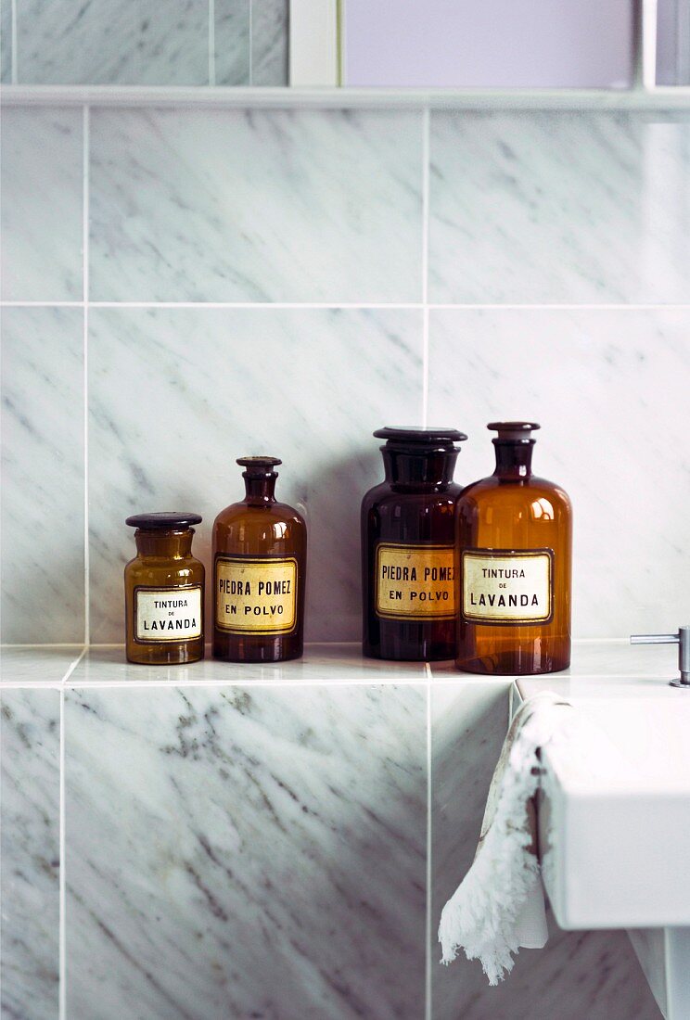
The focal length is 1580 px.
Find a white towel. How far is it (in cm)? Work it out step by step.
Pixel: (506, 850)
Endpoints: (490, 983), (543, 692)
Size in the image = √((543 - 490)² + (983 - 692)²) = 296 px
Actual size ≈ 25.0 cm
Depth = focal length × actual size / size in the image = 1580 × 25.0 / 296 = 133.4 cm
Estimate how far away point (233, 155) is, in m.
1.66
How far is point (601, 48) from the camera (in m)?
1.59
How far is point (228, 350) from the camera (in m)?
1.67
